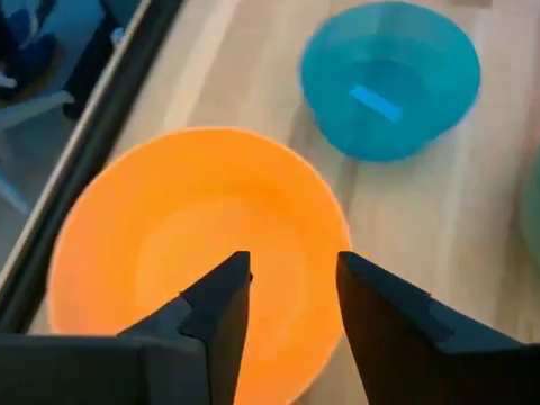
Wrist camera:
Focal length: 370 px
Need the closer of pixel column 44, row 64 and pixel column 294, row 79 to the camera.
Pixel column 294, row 79 is nearer.
Give a pixel on an orange bowl, and its distance along the optical axis in inches.
column 194, row 241, 10 inches
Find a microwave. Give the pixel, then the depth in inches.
There isn't a microwave in this view.
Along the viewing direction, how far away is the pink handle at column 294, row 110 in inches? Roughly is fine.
No pink handle in view, so I can't say.
